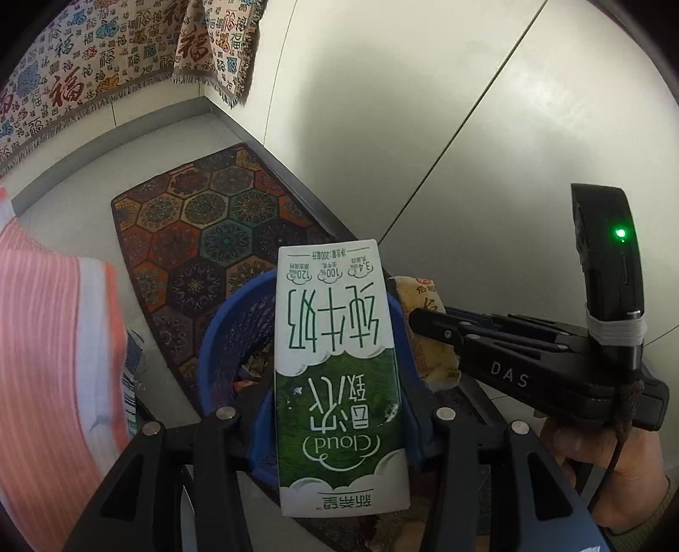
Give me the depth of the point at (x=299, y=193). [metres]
0.639

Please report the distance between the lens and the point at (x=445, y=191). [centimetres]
33.1

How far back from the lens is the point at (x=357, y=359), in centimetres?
9.5

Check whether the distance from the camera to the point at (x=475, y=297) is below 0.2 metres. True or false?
False

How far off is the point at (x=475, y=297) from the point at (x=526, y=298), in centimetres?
9.2

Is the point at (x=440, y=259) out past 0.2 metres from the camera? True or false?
True

